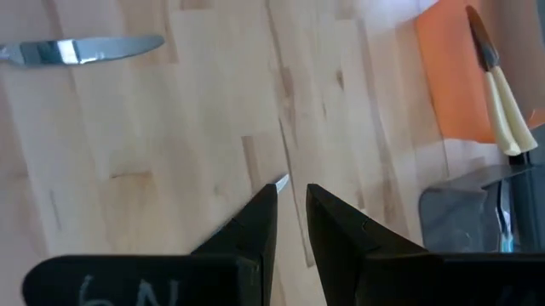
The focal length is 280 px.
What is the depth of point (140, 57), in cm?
24.6
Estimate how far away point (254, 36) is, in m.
0.283
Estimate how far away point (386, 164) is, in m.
0.342
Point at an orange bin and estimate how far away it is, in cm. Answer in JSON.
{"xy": [455, 72], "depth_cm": 32.0}
